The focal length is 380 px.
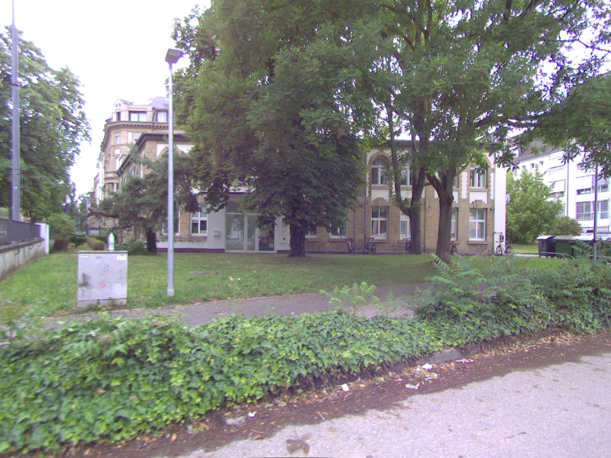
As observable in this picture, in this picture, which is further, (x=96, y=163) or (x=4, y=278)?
(x=96, y=163)

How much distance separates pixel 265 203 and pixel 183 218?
14.7 m

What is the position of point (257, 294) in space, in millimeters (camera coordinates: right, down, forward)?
(-995, 1324, 7824)

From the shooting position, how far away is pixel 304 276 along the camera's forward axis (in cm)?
999

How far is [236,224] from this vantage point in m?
26.2

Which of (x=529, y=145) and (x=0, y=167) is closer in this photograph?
(x=529, y=145)

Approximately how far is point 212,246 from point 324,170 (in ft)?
41.1

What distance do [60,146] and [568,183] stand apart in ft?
187

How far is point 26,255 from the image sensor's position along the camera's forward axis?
46.1 feet

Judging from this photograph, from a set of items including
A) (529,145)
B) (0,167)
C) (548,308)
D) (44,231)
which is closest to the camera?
(548,308)

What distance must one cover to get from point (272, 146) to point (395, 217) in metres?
17.9

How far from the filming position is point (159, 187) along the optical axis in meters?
18.4

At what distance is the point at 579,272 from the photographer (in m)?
6.35

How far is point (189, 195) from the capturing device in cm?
2204

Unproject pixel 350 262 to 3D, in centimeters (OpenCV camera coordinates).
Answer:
(164, 118, 1389)

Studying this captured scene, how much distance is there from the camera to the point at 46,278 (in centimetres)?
883

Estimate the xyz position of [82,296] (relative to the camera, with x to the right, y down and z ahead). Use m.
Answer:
(-3.89, 1.14, 6.44)

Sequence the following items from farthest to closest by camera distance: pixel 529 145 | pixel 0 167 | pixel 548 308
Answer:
pixel 0 167 > pixel 529 145 > pixel 548 308

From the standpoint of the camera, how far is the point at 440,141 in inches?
271

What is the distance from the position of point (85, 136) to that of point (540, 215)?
1745 inches

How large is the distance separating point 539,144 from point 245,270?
12434 millimetres

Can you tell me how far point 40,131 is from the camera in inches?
1011

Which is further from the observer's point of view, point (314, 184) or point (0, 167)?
point (0, 167)
